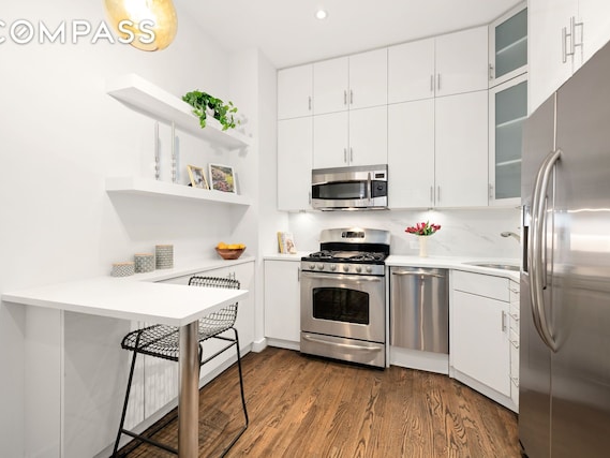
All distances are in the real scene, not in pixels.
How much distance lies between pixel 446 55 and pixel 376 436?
306 cm

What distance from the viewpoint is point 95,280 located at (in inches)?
66.1

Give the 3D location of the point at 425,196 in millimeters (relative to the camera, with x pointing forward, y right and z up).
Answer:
(2794, 1126, 301)

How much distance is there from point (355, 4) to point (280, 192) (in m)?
1.79

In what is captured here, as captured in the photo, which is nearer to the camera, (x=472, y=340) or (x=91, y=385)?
(x=91, y=385)

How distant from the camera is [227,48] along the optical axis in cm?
300

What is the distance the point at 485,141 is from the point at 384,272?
144 centimetres

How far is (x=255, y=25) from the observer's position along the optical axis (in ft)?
8.62

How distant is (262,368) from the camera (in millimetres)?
2557

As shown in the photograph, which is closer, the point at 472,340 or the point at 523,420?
the point at 523,420

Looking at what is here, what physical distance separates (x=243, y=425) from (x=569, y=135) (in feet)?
7.01

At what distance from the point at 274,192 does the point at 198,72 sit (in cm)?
132

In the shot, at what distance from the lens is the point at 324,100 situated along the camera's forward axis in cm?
312

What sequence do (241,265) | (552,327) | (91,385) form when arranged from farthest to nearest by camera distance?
(241,265)
(91,385)
(552,327)

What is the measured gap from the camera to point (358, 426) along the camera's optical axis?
181cm

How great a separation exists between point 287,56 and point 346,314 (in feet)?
8.68

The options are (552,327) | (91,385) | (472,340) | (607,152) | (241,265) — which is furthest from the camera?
(241,265)

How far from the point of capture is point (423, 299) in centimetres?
244

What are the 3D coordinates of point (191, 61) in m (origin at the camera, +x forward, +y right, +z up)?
(2.57, -0.97, 1.44)

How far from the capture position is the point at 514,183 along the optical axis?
2.37 m

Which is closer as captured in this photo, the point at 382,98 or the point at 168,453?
the point at 168,453

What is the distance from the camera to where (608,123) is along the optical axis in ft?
2.79

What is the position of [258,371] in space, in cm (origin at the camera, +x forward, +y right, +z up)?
(250, -38, -119)
